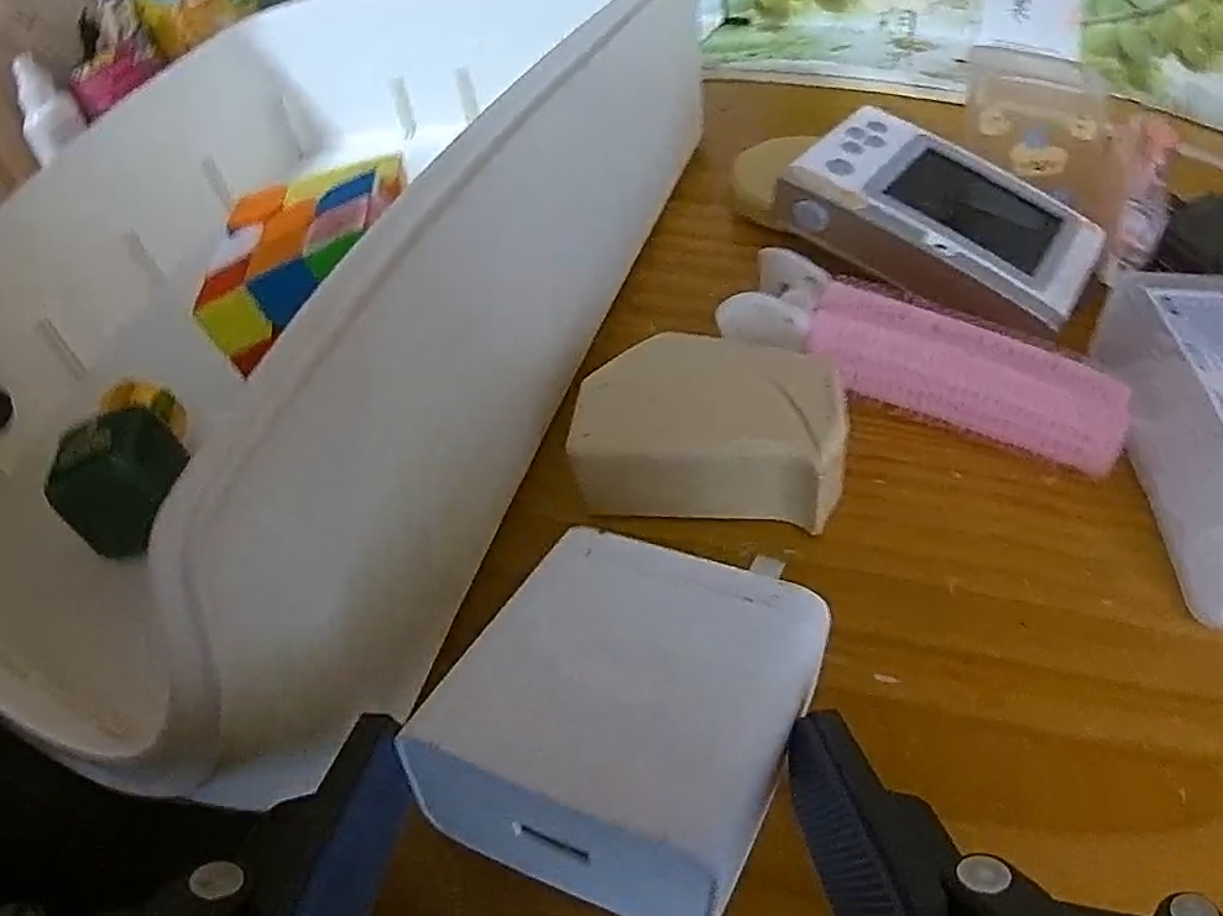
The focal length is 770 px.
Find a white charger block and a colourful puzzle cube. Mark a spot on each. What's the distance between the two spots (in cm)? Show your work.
White charger block: pixel (607, 733), depth ≈ 10.6 cm
Colourful puzzle cube: pixel (285, 242), depth ≈ 17.7 cm
Offset in the image plane ≈ 13.3 cm
Depth offset = 17.7 - 10.6 = 7.1 cm
Distance = √(offset in the image plane² + depth offset²) = √(13.3² + 7.1²) = 15.1 cm
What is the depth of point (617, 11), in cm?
16.9
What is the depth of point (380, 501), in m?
0.119
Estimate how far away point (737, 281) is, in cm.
22.5
